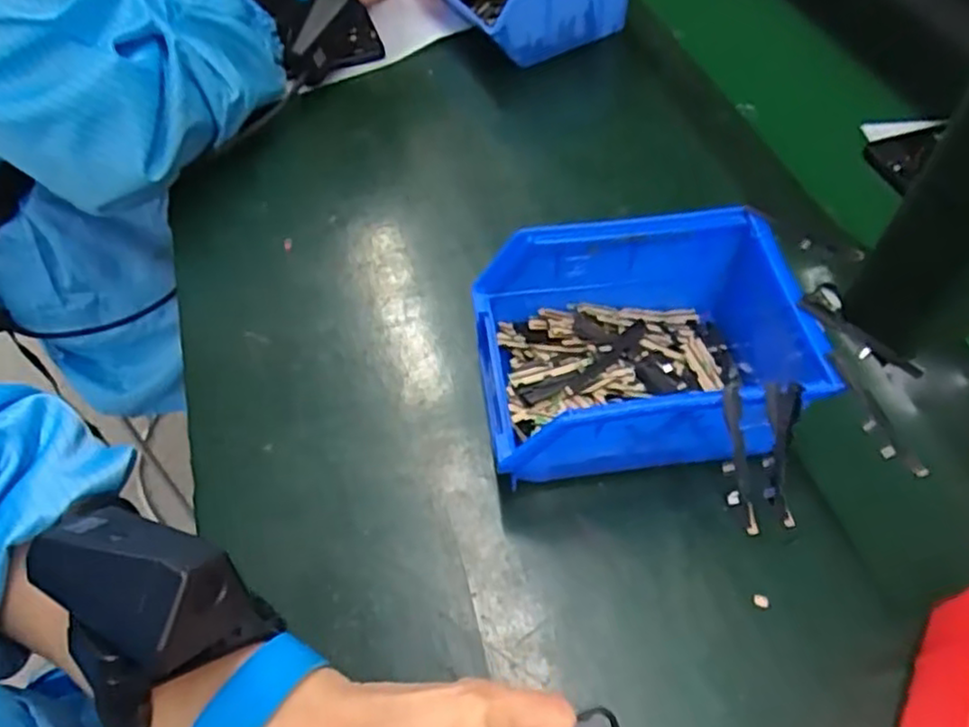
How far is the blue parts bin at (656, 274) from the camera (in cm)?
32.9
